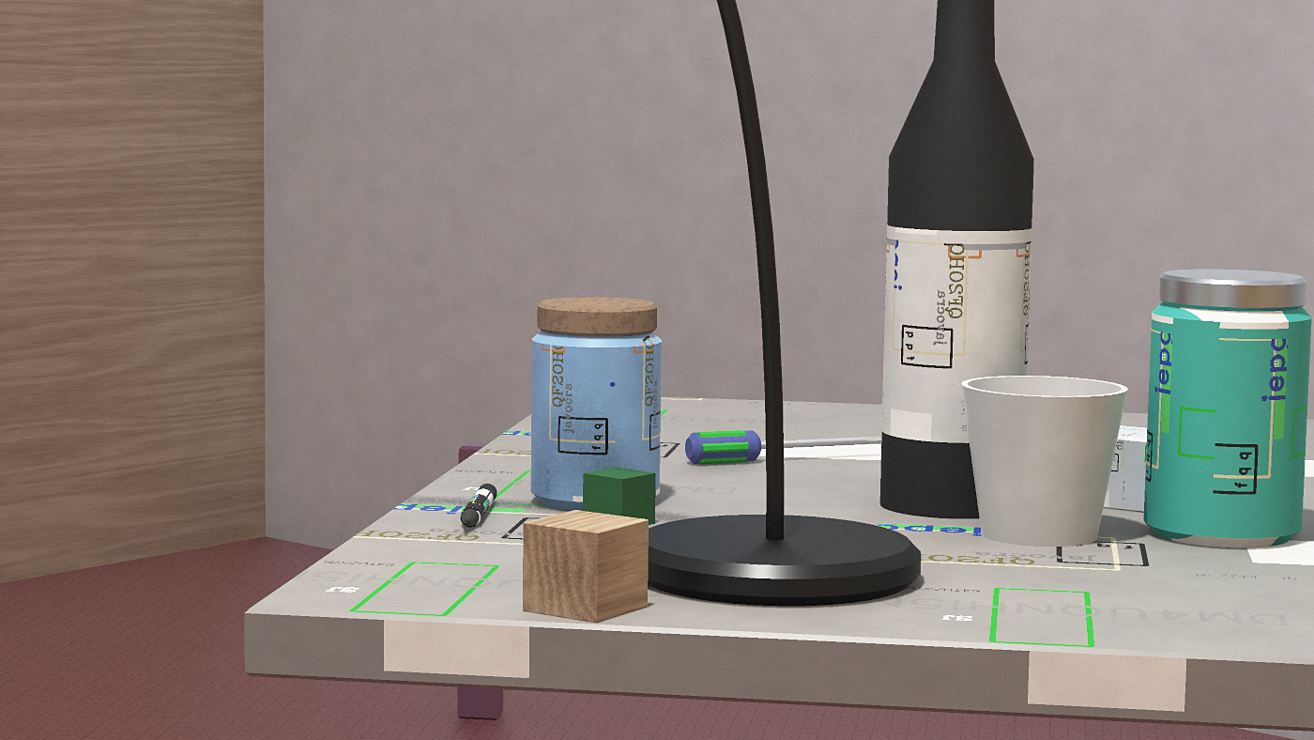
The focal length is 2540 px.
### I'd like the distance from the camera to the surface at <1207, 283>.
Roughly 4.1 ft

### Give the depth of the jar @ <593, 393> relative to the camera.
Roughly 4.3 ft

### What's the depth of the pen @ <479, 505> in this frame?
Roughly 4.2 ft

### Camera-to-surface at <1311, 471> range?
Roughly 4.9 ft

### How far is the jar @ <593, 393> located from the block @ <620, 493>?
Roughly 0.2 ft

